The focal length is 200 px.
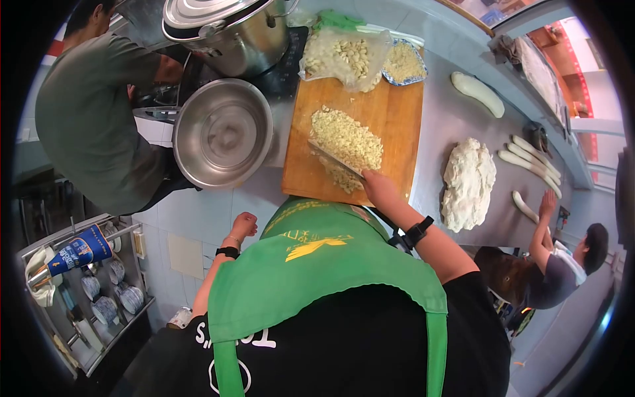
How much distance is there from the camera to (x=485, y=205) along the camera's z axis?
0.618 metres

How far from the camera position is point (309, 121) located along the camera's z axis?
0.604 m

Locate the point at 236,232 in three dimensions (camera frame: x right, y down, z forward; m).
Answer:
(-0.247, 0.097, 0.548)

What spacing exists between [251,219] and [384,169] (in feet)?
1.534

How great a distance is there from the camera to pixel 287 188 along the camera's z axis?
63.9 cm

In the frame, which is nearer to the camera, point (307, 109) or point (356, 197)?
point (307, 109)

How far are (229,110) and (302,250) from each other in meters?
0.563

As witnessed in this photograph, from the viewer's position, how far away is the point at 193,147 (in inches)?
21.89

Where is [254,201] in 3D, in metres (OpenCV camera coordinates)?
(-0.463, 0.016, 1.351)

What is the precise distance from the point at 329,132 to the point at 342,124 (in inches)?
1.97

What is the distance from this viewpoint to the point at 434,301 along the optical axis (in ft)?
0.524

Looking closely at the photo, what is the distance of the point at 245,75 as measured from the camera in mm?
508

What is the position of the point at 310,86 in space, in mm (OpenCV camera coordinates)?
(-38, -360, 584)

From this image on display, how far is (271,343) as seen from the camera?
0.136 metres

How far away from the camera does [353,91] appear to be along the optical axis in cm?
54.0

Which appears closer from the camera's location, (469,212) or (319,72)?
(319,72)

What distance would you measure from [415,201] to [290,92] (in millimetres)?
594

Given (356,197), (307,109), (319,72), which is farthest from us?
(356,197)

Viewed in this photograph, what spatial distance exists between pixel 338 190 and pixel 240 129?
377 mm

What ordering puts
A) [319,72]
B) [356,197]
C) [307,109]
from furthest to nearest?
[356,197], [307,109], [319,72]

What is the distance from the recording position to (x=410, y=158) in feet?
2.099

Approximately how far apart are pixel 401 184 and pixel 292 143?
0.386 meters
